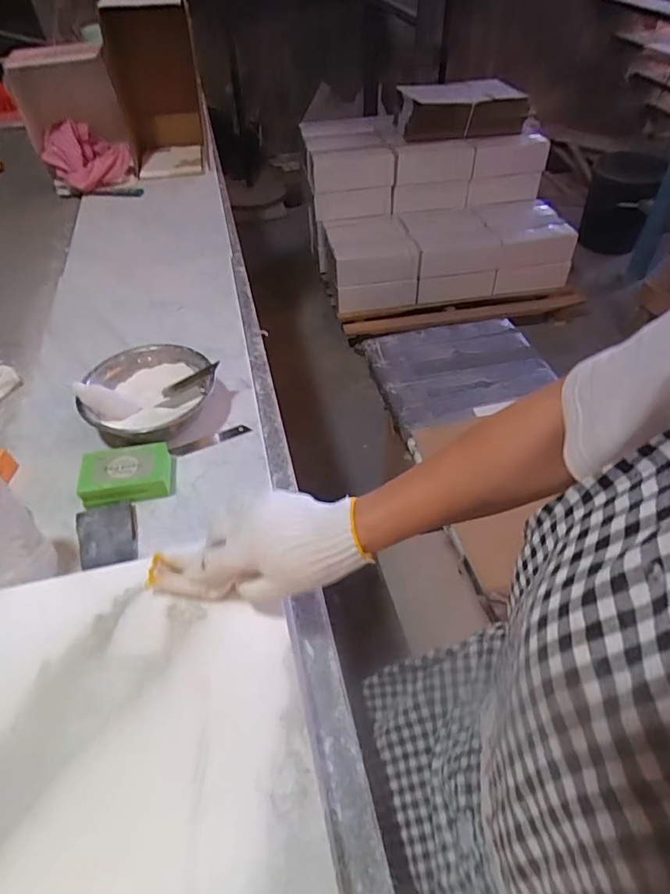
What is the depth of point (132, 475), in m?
0.587
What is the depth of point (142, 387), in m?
0.649
